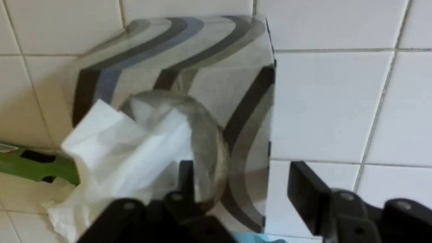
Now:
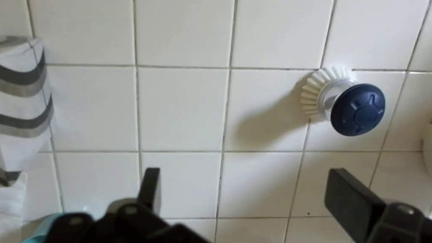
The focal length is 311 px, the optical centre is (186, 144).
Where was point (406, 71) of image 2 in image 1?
out of view
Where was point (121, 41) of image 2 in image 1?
[384, 13]
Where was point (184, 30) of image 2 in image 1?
out of view
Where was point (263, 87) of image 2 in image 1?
out of view
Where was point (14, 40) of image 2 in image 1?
[239, 21]
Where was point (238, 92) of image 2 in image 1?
out of view
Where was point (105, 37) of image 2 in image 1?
[360, 8]
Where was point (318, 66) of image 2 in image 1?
out of view
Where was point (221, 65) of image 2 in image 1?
out of view
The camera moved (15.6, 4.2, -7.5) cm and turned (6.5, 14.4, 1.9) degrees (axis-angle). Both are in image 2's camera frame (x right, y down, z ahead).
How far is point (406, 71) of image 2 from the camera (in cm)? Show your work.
In image 1: out of view, so can't triangulate
Depth ~ 38.2 cm
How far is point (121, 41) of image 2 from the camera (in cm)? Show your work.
In image 1: (384, 13)
Lens distortion: small
Without the rotation = (384, 13) rotated by (-6.5, -14.4, -1.9) degrees = (279, 60)
Parallax in x = 279 - 121 = 158 px
Pixels from centre = 279 - 186 = 93 px
Depth = (focal length * move right - pixels from centre * move ahead) / parallax = (311 * 15.6 - 93 * (-7.5)) / 158 = (4851.6 - (-697.5)) / 158 = 5549.1 / 158 = 35.1 cm
